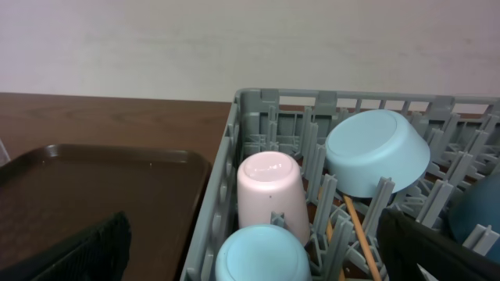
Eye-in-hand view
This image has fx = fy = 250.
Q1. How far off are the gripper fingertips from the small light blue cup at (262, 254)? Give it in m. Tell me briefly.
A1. 0.068 m away.

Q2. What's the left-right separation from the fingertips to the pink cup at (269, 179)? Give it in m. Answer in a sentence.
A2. That's 0.018 m right.

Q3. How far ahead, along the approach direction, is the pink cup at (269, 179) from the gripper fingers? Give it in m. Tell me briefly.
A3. Around 0.110 m to go.

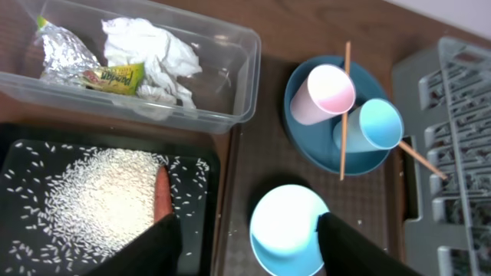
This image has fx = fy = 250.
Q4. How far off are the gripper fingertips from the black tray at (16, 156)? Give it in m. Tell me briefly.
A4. 0.349 m away.

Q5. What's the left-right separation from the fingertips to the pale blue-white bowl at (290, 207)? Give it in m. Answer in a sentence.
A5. That's 0.064 m right.

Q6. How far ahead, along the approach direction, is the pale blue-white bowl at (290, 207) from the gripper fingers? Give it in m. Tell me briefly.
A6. Around 0.219 m to go.

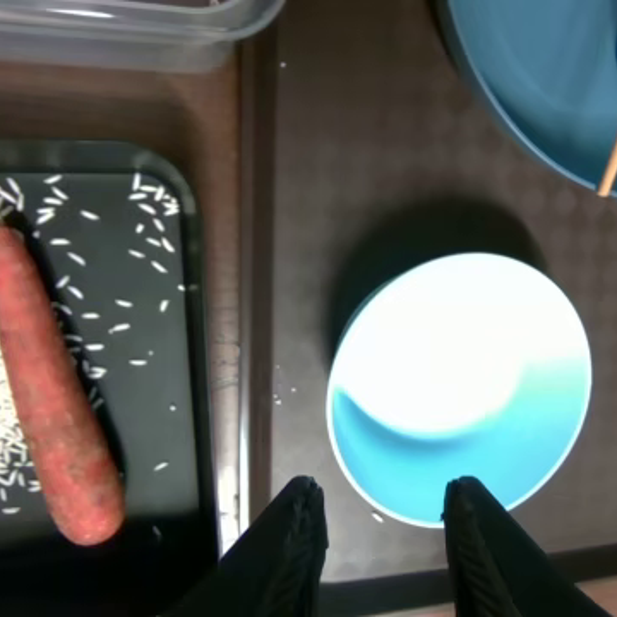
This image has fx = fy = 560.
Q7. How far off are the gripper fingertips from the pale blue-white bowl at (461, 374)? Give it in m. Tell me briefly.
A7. 0.188 m away.

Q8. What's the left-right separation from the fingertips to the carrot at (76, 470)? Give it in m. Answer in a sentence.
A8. That's 0.118 m left.

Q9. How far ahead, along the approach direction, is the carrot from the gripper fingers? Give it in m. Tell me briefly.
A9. Around 0.095 m to go.

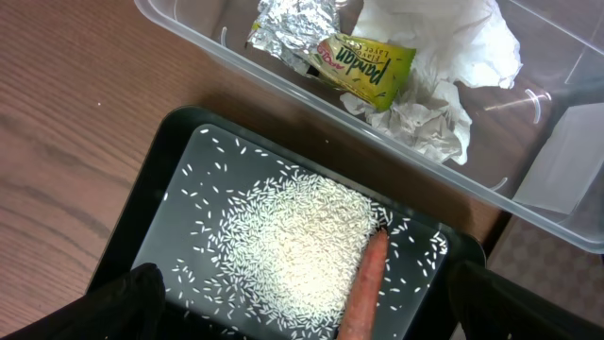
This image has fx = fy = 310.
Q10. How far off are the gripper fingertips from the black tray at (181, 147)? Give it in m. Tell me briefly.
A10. 0.200 m away.

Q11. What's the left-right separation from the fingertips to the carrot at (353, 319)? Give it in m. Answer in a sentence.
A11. That's 0.041 m right.

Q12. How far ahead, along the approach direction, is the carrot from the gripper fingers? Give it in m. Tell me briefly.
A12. Around 0.100 m to go.

